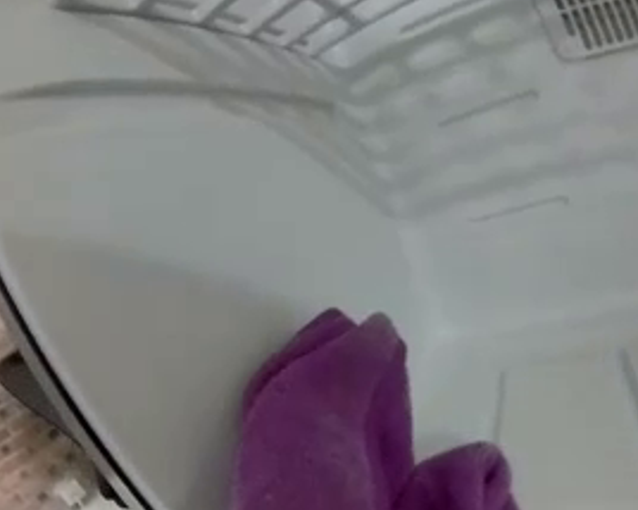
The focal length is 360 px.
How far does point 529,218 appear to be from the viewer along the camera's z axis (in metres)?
0.201

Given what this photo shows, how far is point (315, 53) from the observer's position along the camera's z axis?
21.1 centimetres

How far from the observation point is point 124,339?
0.080 metres

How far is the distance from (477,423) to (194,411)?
0.127 meters

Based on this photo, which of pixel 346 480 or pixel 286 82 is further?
pixel 286 82

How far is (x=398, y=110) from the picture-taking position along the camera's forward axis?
0.224 m

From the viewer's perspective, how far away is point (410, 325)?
220 mm

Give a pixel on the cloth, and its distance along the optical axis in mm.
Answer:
(339, 453), 81 mm

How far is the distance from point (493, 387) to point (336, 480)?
0.415 feet

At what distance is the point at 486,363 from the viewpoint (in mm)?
190

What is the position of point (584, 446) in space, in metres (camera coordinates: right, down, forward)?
(0.103, 0.065, 0.105)

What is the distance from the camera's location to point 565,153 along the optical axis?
0.609 ft

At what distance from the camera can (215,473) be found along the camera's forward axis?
0.284 ft

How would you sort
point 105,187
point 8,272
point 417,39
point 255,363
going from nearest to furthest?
1. point 8,272
2. point 105,187
3. point 255,363
4. point 417,39

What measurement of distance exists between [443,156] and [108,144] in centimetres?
18.2

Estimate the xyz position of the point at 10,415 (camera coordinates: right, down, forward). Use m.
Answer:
(-1.144, 0.505, 0.983)

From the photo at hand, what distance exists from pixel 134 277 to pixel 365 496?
0.080m

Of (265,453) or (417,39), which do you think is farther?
(417,39)
